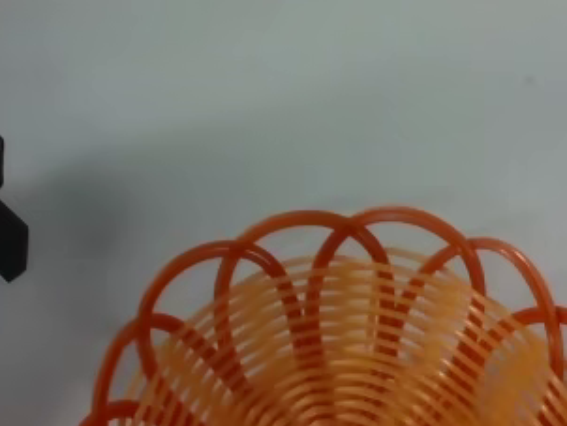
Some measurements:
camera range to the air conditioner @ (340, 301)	Not visible
